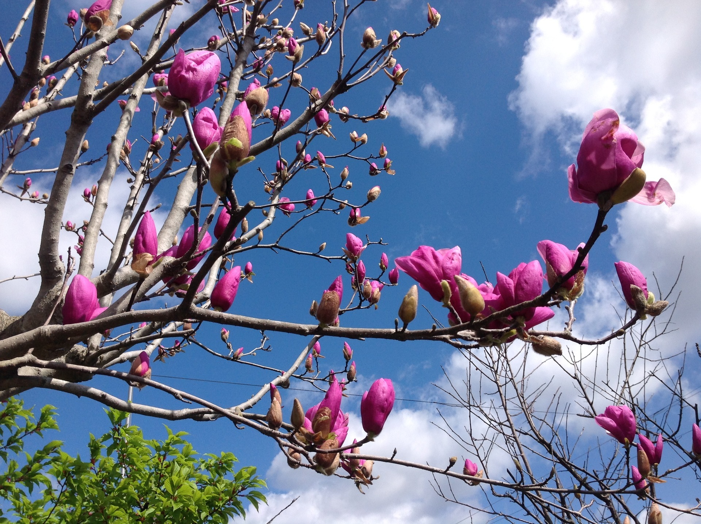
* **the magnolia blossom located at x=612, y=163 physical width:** 9.5 centimeters.
